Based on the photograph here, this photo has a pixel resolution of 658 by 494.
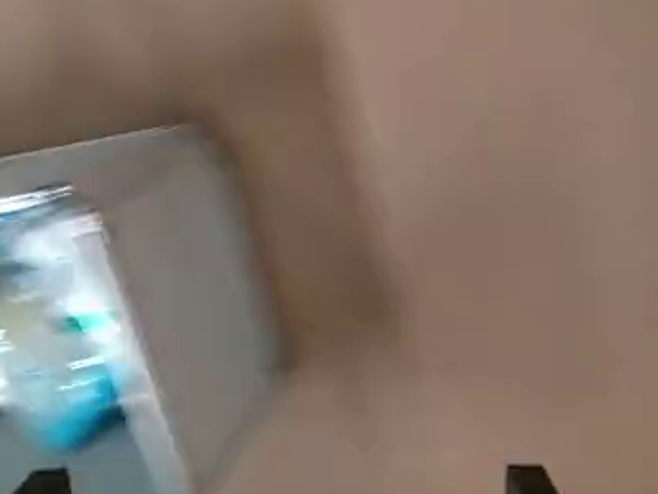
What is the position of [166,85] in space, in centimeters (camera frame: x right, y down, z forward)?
(-8.3, -8.3, 38.1)

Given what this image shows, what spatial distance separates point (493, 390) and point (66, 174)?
0.772ft

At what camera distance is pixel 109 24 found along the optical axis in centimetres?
37.7

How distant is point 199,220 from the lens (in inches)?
13.13

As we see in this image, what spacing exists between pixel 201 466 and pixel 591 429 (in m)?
0.197

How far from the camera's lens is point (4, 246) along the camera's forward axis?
39.3 centimetres

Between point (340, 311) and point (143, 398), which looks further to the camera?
point (340, 311)

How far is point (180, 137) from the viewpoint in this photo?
341 millimetres

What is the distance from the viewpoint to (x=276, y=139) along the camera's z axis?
37.3 cm

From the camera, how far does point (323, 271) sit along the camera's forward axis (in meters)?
0.394

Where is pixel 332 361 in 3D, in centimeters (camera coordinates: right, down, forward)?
(0.2, 6.3, 41.5)

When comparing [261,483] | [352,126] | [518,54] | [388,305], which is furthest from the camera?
[261,483]

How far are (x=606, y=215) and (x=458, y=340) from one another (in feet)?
0.326

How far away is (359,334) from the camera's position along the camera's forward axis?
403mm

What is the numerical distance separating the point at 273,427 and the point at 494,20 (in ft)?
0.865

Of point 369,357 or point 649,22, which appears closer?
point 649,22

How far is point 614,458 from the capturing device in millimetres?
384

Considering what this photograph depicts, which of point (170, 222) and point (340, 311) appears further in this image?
point (340, 311)

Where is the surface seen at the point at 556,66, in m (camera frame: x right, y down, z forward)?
(0.098, -0.078, 0.317)

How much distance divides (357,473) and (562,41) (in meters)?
0.267

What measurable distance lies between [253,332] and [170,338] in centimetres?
7.3

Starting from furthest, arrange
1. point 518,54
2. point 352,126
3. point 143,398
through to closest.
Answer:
1. point 352,126
2. point 518,54
3. point 143,398

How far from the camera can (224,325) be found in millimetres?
345
